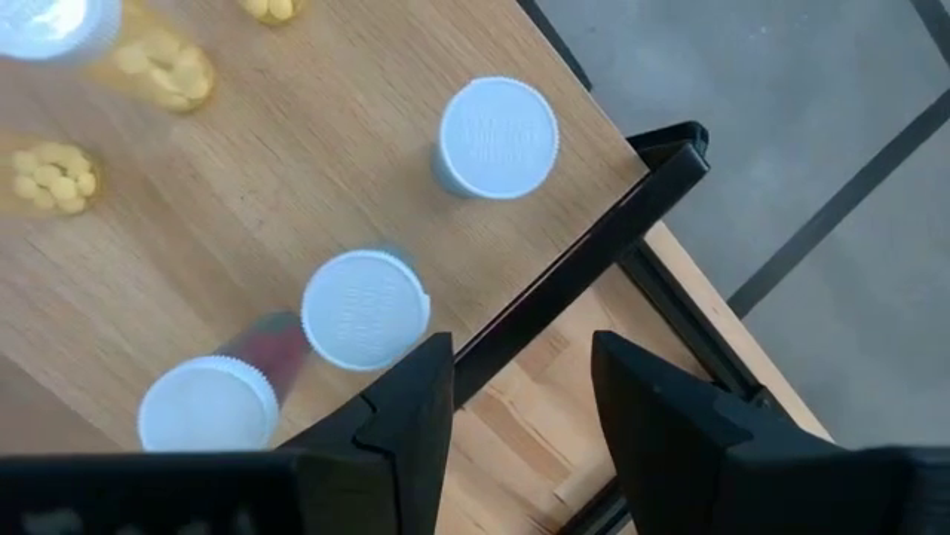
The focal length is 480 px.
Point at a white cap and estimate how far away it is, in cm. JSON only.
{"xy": [364, 309], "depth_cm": 10.2}
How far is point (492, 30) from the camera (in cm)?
15.9
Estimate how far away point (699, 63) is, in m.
1.183
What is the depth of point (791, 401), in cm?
35.8
